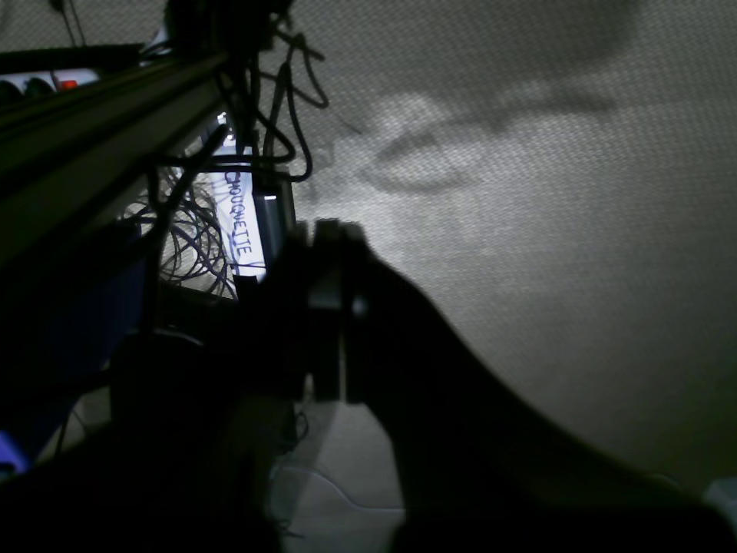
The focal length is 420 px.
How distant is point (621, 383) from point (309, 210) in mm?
778

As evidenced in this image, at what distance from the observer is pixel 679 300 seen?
2.816 ft

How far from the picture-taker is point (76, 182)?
19.9 centimetres

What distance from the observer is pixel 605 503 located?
4.9cm

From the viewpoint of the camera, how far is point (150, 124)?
27.1 cm

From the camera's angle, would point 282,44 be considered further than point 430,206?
No

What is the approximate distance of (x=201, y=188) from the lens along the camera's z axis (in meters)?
0.623

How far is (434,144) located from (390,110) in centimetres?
8.9

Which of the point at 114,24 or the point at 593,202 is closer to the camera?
the point at 114,24

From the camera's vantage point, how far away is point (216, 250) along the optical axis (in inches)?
26.76

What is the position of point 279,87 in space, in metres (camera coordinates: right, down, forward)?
(-0.133, -0.279, 0.614)

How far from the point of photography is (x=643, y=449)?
1.086 meters

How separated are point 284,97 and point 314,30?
0.099 metres

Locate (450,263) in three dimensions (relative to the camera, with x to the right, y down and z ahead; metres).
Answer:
(0.147, -0.025, 0.786)

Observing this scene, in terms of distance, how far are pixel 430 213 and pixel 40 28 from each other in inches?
25.83

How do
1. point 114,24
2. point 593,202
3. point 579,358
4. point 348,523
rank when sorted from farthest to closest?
1. point 348,523
2. point 579,358
3. point 593,202
4. point 114,24

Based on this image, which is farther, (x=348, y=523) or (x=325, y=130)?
(x=348, y=523)

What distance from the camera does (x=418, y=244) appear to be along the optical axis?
762mm

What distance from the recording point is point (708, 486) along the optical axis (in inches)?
46.48

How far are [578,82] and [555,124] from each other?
61 millimetres

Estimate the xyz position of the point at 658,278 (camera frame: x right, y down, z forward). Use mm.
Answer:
(536, 3, 829)

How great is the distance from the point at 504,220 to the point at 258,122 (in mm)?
440

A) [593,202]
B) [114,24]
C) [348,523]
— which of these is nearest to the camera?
[114,24]
